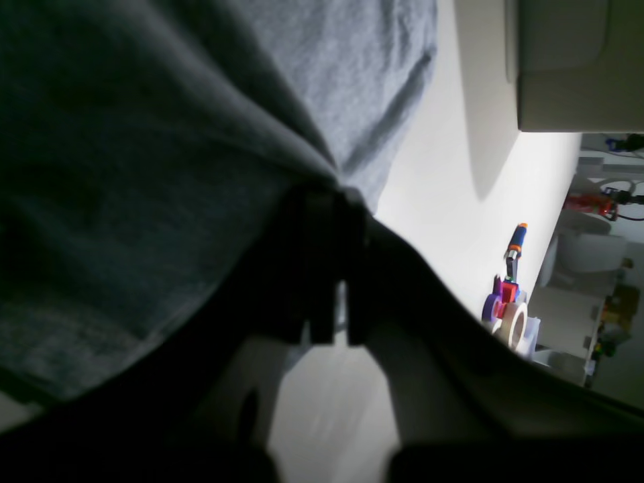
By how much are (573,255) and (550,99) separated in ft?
10.587

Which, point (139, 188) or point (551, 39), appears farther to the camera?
point (551, 39)

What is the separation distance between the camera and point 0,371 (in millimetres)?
120

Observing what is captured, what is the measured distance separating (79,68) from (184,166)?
41mm

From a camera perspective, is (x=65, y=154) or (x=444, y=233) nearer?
(x=65, y=154)

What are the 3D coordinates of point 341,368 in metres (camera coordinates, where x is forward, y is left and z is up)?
(0.317, -0.017, -0.110)

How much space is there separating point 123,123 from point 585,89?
598 mm

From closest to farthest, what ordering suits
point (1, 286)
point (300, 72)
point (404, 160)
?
1. point (1, 286)
2. point (300, 72)
3. point (404, 160)

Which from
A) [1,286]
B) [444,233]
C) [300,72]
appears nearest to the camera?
[1,286]

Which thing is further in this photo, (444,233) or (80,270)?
(444,233)

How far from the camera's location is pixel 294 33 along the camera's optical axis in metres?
0.182

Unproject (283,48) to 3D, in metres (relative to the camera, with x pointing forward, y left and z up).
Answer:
(0.178, 0.018, 0.093)

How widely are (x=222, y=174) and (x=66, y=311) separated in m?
0.071

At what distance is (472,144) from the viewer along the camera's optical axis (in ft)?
1.491

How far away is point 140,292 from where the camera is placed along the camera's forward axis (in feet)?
0.470

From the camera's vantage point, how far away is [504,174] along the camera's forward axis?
60.2 cm

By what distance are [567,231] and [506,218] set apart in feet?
9.961

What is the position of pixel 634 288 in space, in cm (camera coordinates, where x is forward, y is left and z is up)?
(294.8, -261.4, -39.5)

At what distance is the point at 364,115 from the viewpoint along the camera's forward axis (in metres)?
0.238

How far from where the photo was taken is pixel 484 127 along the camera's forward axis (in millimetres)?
473

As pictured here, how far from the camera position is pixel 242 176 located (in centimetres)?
14.0

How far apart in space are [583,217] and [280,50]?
3.620 metres

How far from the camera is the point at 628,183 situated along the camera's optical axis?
1335mm
